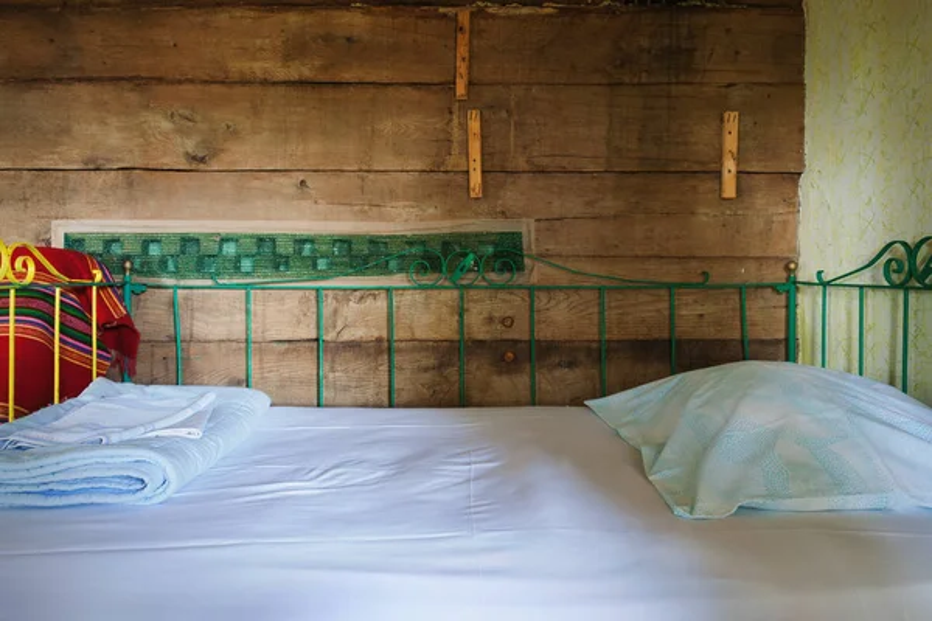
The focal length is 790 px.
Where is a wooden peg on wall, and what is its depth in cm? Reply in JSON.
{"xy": [462, 55], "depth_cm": 224.9}
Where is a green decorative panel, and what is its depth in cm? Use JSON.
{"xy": [286, 253], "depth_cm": 227.5}
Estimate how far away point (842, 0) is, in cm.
211.5
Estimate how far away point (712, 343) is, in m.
2.303
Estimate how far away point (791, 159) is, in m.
2.284
